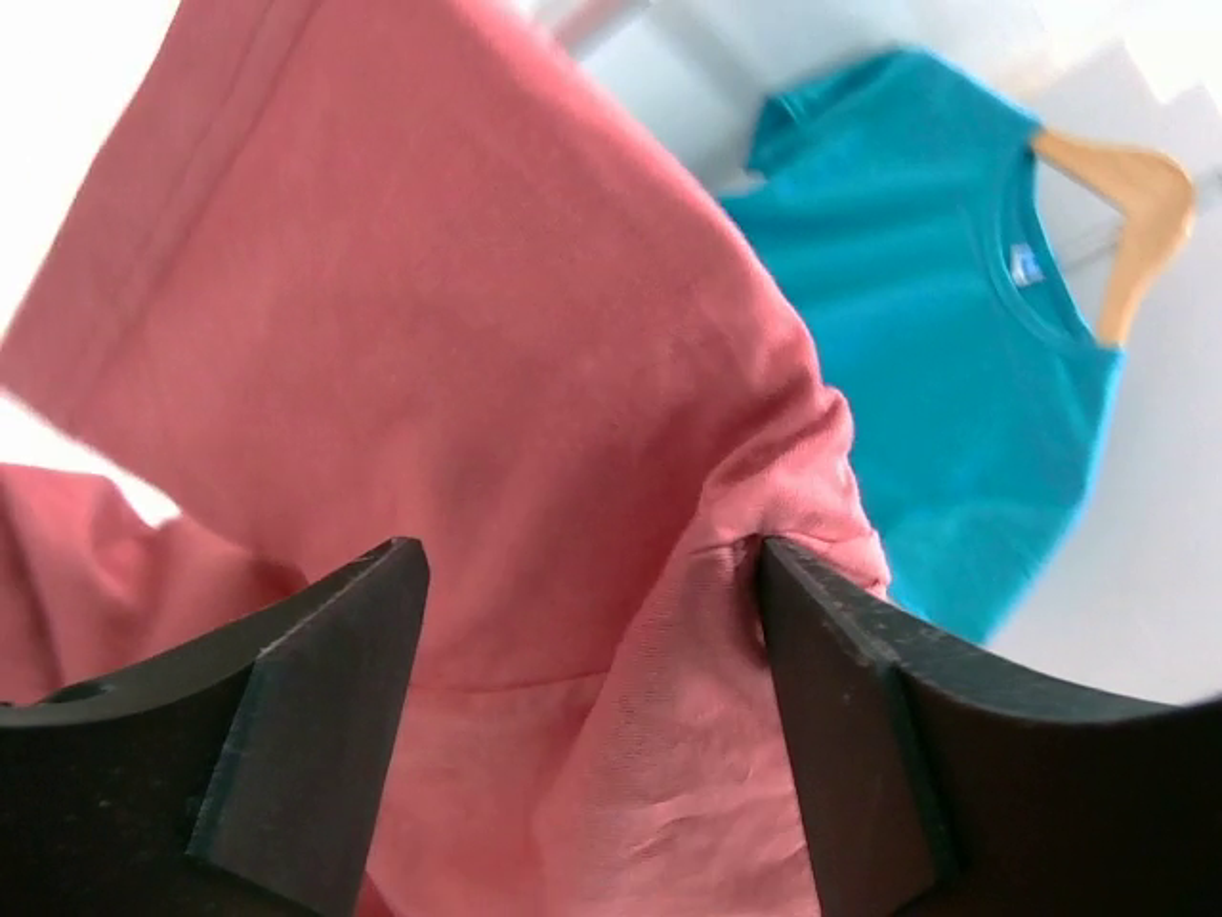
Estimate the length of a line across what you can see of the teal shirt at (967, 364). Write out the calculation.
True span ≈ 46.7 cm
Opposite edges: (840, 70), (1049, 554)
Span in pixels = √((1049 - 840)² + (554 - 70)²) = 527 px
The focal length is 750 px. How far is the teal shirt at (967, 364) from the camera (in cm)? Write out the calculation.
Distance = focal length · true span / span in pixels = 750 · 46.7 / 527 = 66.5 cm
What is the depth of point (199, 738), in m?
0.070
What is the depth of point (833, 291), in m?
0.672
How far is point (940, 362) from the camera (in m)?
0.618
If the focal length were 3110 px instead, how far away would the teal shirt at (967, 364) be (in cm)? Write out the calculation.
Distance = focal length · true span / span in pixels = 3110 · 46.7 / 527 = 275.6 cm
